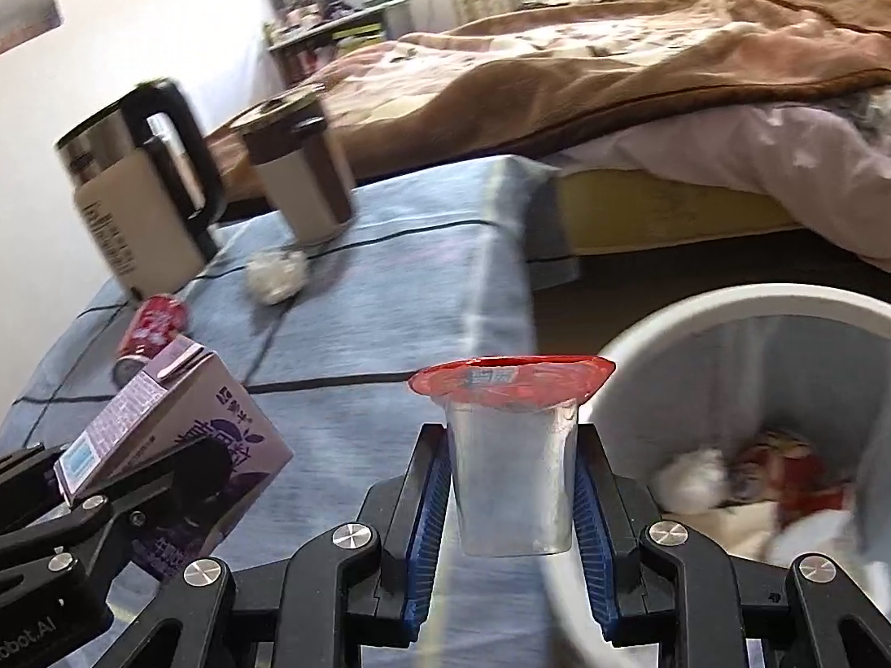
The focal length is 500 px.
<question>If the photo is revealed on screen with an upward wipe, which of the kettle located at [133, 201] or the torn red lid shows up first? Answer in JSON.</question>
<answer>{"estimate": "the torn red lid"}</answer>
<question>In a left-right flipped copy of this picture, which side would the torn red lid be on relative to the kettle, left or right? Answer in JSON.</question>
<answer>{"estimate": "left"}</answer>
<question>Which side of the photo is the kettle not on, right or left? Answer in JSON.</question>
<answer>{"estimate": "right"}</answer>
